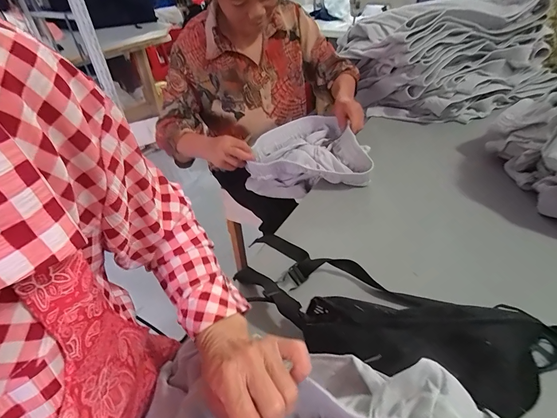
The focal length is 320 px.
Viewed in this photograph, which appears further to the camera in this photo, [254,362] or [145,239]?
[145,239]

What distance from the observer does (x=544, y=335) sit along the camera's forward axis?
39.3 centimetres

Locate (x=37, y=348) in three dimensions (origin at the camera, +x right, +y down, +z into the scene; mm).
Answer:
(-140, 81, 183)

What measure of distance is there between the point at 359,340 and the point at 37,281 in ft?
0.991

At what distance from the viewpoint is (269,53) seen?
0.828m

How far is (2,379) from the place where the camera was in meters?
0.170

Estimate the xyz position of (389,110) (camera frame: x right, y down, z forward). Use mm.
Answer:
(332, -296, 947)

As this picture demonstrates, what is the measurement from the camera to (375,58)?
0.922 m

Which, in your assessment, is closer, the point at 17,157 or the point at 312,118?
the point at 17,157

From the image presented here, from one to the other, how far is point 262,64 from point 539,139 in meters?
0.634

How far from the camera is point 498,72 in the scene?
877 mm

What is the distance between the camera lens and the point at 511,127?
65.3 cm

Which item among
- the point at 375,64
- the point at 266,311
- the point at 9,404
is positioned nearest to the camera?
the point at 9,404

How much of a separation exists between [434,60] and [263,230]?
62.3 centimetres

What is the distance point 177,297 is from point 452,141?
0.775 m

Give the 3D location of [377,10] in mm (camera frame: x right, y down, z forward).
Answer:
(641, -1290, 2048)

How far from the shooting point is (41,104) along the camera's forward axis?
6.97 inches

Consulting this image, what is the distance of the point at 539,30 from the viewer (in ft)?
2.714

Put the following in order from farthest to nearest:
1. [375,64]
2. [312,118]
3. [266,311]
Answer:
[375,64], [312,118], [266,311]

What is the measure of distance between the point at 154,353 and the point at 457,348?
1.126 feet

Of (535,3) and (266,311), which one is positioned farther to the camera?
(535,3)

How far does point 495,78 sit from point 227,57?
2.378ft

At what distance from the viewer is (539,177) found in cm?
59.7
